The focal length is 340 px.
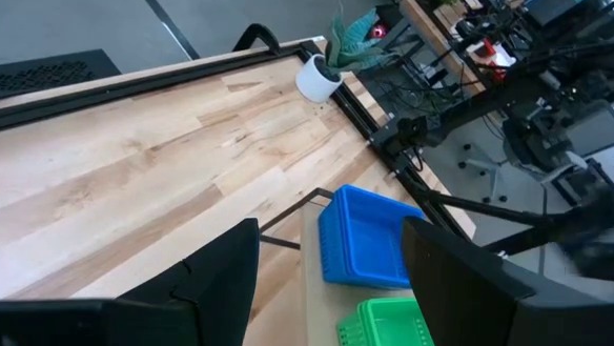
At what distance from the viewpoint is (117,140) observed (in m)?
0.505

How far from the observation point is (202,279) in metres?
0.066

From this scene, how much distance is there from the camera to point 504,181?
3495 millimetres

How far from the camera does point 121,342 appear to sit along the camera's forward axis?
0.039 meters

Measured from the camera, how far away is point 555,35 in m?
3.058

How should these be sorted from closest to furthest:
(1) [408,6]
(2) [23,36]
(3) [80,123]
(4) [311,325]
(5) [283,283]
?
1. (4) [311,325]
2. (3) [80,123]
3. (5) [283,283]
4. (2) [23,36]
5. (1) [408,6]

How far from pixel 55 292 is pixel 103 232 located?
8.6 centimetres

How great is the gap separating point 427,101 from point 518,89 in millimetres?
2420

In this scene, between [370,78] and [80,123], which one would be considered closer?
[80,123]

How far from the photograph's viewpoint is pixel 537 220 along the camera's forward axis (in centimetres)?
79.8

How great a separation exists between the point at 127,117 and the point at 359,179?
514 mm

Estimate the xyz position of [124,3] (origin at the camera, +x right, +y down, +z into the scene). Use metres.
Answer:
(-0.955, -0.886, 1.746)

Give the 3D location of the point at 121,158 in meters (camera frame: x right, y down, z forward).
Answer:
(-0.275, -0.022, 0.496)

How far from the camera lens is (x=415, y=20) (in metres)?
1.930

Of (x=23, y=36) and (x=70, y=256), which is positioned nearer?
(x=70, y=256)

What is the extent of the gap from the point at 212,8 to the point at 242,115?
5.959ft

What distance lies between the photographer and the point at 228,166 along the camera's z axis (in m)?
0.607

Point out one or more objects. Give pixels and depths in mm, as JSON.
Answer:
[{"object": "shelf", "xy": [316, 286], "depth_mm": 415}]
